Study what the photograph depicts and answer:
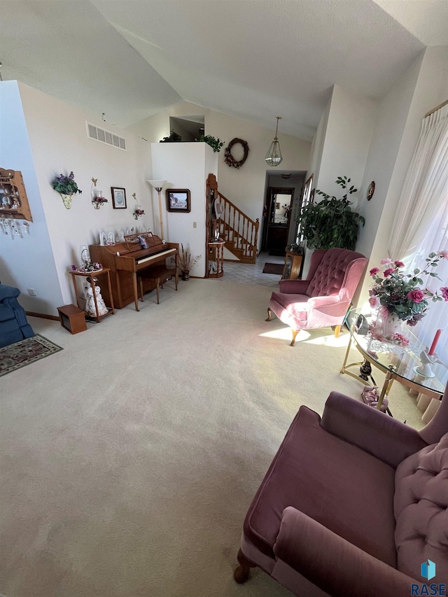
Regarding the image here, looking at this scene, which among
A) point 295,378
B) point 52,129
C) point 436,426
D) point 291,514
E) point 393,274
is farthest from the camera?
point 52,129

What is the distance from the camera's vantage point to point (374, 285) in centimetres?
184

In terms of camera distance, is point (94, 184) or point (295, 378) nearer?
point (295, 378)

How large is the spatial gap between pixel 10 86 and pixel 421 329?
4.50m

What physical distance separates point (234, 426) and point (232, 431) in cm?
5

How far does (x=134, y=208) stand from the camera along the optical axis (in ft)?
14.4

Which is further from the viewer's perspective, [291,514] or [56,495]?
[56,495]

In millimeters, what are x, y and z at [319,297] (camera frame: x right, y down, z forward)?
(1078, -8, 2760)

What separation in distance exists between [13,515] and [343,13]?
13.1 ft

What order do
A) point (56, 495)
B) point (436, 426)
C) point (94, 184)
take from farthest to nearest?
1. point (94, 184)
2. point (56, 495)
3. point (436, 426)

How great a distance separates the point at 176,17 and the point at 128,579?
446 centimetres

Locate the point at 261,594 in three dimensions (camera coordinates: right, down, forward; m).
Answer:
(0.16, 1.27, 1.05)

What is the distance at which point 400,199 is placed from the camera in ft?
8.13

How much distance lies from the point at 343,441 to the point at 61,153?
154 inches

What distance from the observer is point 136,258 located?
360 centimetres

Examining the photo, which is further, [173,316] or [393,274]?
[173,316]

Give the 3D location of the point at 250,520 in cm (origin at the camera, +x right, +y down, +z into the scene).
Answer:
(10, 83, 91)

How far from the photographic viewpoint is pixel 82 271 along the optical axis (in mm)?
3150

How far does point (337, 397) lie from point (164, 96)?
699 centimetres

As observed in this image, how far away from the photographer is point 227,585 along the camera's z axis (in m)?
1.07

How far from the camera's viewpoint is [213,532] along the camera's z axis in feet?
4.04

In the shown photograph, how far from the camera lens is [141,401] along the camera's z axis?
2.01 metres

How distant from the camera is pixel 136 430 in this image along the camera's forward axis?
1.77 meters
